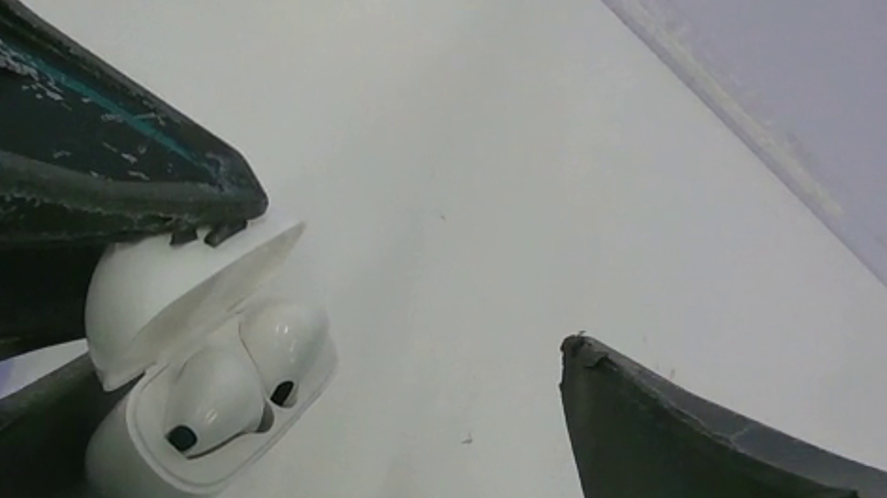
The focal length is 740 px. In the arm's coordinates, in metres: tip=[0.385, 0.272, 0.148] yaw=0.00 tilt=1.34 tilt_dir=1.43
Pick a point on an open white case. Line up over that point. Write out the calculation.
Open white case: pixel (202, 395)
Going straight down, the gripper lands at: (156, 448)
Error right in the picture ≈ -0.040 m, after correcting for the viewing angle (in raw pixels, the point is right of the landing spot)
Error up in the picture ≈ -0.021 m, after correcting for the viewing angle (in raw pixels, the point is above the landing spot)
Picture right, in the arm's axes = (cos(yaw), sin(yaw)) = (cos(0.00), sin(0.00)) = (1.000, 0.000)
Picture up, in the arm's axes = (-sin(yaw), cos(yaw)) = (0.000, 1.000)
Move = error right × picture right + error up × picture up = -0.040 × (1.000, 0.000) + (-0.021) × (0.000, 1.000) = (-0.040, -0.021) m
Goal = tip + move = (0.385, 0.272) + (-0.040, -0.021) = (0.345, 0.251) m
Distance to move = √((-0.040)² + (-0.021)²) = 0.045 m
Lined up to begin with (within 0.02 m)? 0.045 ≥ 0.02, so no
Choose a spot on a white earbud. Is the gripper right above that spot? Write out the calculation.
White earbud: pixel (277, 346)
Going straight down, the gripper lands at: (156, 448)
Error right in the picture ≈ -0.027 m, after correcting for the viewing angle (in raw pixels, the point is right of the landing spot)
Error up in the picture ≈ -0.010 m, after correcting for the viewing angle (in raw pixels, the point is above the landing spot)
Picture right, in the arm's axes = (cos(yaw), sin(yaw)) = (cos(0.00), sin(0.00)) = (1.000, 0.000)
Picture up, in the arm's axes = (-sin(yaw), cos(yaw)) = (0.000, 1.000)
Move = error right × picture right + error up × picture up = -0.027 × (1.000, 0.000) + (-0.010) × (0.000, 1.000) = (-0.027, -0.010) m
Goal = tip + move = (0.385, 0.272) + (-0.027, -0.010) = (0.358, 0.262) m
Distance to move = √((-0.027)² + (-0.010)²) = 0.029 m
Lined up (within 0.02 m)? 0.029 ≥ 0.02, so no
